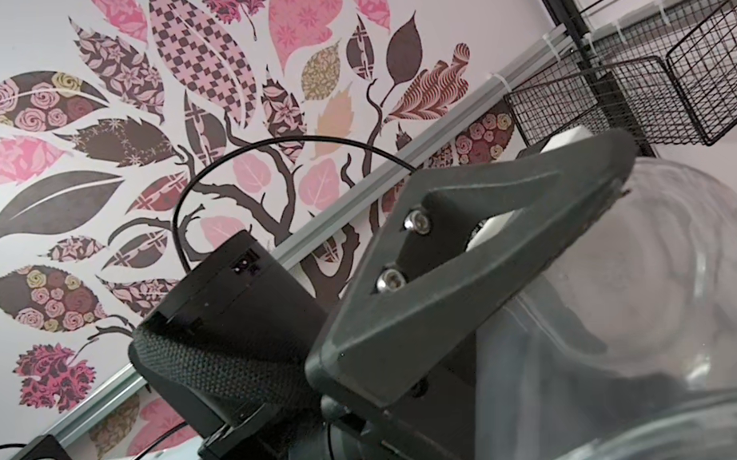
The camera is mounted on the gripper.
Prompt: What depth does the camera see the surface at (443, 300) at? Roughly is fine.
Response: 0.12 m

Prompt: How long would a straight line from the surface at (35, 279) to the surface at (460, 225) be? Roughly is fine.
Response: 0.73 m

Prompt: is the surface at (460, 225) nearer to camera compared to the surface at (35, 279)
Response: Yes

